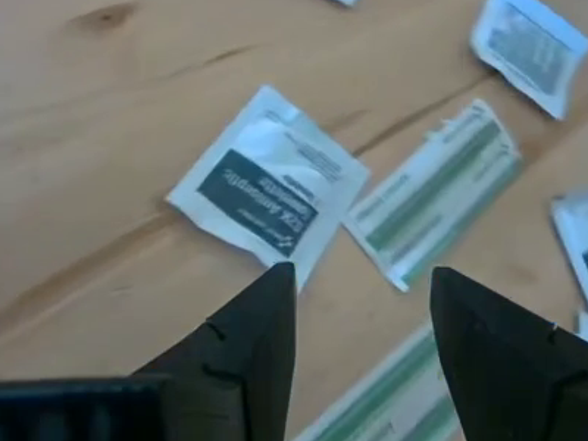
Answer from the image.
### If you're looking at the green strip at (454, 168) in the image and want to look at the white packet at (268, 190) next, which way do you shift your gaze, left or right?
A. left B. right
A. left

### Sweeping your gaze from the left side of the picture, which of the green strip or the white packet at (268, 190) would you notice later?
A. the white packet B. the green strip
B. the green strip

